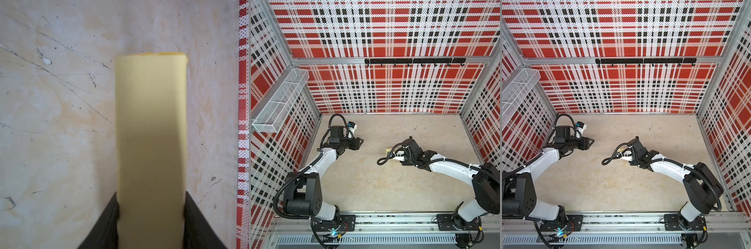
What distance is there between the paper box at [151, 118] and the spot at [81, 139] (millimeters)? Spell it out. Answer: One hundred seventeen millimetres
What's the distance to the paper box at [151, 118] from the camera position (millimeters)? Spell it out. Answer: Seventy-four millimetres
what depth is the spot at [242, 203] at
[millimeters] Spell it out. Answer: Four hundred thirty-nine millimetres
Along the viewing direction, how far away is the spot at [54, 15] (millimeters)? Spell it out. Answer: One hundred fifty-one millimetres
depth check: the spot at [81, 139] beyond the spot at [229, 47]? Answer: No
